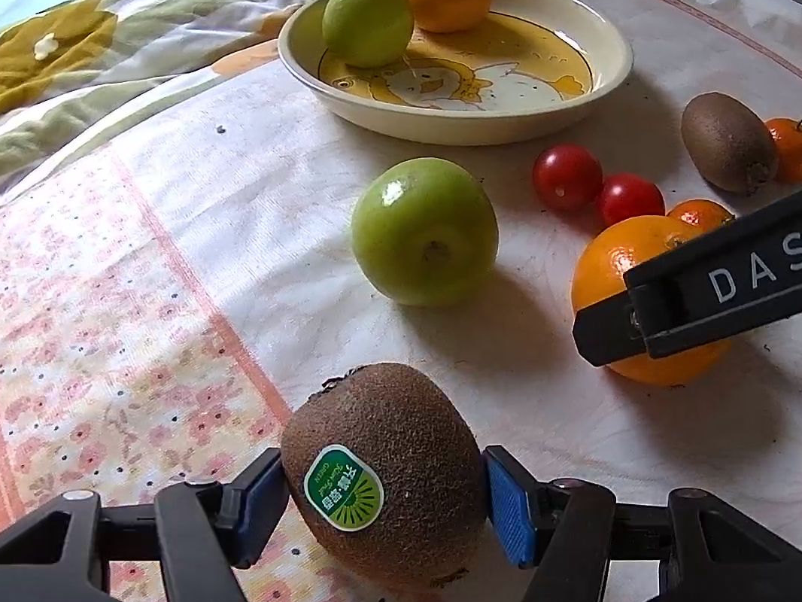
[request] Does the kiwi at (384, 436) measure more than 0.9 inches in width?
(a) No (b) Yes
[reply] b
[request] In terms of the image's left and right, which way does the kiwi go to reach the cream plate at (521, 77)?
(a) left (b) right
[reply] b
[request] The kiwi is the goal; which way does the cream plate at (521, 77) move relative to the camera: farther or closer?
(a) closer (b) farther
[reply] a
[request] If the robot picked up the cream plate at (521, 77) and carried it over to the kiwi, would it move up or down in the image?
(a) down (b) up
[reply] a
